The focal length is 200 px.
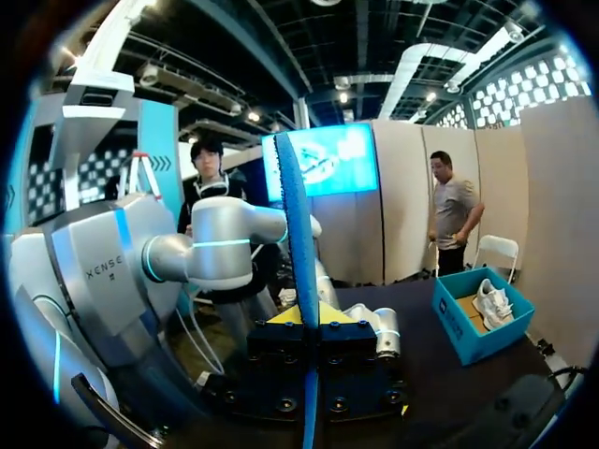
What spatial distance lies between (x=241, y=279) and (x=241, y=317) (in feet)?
2.959

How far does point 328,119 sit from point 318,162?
17.217ft

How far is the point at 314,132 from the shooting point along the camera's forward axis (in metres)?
1.660

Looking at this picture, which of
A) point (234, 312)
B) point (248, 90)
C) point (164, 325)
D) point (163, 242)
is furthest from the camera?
point (248, 90)

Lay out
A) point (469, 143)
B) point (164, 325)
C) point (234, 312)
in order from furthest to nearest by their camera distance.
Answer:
point (469, 143) > point (234, 312) > point (164, 325)

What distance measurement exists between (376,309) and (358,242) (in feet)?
4.309

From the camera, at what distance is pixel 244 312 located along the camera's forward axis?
111.3 centimetres

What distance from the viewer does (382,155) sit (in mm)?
1747

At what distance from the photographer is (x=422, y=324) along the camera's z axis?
61.7 centimetres

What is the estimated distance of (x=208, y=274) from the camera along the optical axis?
0.330 m

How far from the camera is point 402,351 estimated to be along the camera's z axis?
52.2 centimetres

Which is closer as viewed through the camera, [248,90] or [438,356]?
[438,356]

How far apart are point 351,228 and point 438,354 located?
1.660 meters

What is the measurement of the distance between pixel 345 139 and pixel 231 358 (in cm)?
224.3

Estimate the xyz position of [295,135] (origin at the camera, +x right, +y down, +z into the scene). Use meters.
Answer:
(-0.164, -0.886, 1.686)

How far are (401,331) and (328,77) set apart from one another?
500.5 cm

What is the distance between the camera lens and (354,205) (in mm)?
1936

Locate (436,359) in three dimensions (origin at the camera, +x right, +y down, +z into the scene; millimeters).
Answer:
(397, 416, 436)

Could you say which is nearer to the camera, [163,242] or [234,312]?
[163,242]

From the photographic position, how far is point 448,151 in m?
1.767

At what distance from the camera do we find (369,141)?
1.634 metres

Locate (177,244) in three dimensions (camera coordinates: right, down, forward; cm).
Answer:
(-30.2, 3.2, 36.5)
